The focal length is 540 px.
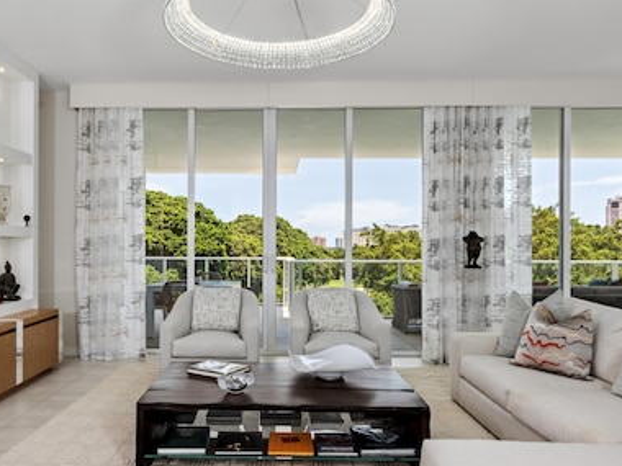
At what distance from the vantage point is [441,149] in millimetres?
5740

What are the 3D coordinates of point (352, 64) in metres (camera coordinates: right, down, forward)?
(0.36, -1.52, 5.07)

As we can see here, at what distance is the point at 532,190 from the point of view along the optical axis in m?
5.86

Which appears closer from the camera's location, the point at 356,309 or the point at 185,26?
the point at 185,26

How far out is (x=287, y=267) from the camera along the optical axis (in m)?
5.73

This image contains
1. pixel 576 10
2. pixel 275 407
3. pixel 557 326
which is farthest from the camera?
pixel 576 10

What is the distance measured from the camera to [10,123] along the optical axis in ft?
16.2

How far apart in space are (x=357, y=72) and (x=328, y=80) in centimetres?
38

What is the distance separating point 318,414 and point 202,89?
143 inches

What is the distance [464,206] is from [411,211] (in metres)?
0.52

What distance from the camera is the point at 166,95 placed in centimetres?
555

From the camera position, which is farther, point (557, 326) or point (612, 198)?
point (612, 198)

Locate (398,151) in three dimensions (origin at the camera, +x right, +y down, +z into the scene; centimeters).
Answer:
(91, -85, 590)

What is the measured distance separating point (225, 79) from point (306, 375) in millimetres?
3370

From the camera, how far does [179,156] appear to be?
5738mm

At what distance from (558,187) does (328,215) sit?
242 centimetres

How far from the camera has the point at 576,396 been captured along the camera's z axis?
2.76 meters

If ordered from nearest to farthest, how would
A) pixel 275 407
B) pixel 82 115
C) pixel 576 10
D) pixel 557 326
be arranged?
pixel 275 407, pixel 557 326, pixel 576 10, pixel 82 115

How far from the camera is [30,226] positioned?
4.81m

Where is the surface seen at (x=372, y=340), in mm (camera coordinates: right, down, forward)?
(495, 895, 4464)

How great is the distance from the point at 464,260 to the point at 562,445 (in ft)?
12.1

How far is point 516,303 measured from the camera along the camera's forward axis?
3897 millimetres
